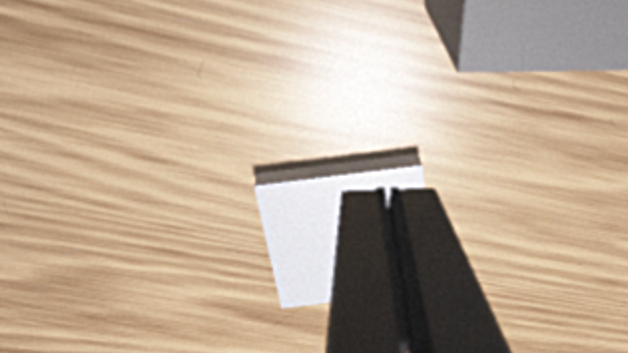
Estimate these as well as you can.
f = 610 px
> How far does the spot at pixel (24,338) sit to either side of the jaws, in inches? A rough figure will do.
The horizontal offset in the image from the tool tip to the spot at pixel (24,338) is 5 in to the left.
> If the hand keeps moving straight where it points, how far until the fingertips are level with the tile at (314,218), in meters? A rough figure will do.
The forward offset of the tile at (314,218) from the gripper's fingertips along the approach axis is 0.07 m.
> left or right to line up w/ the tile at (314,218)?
With the gripper as reference, the tile at (314,218) sits to the left.
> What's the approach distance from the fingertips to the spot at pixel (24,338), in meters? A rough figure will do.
Along the gripper's pointing direction, the spot at pixel (24,338) lies ahead of the fingertips by 0.08 m.
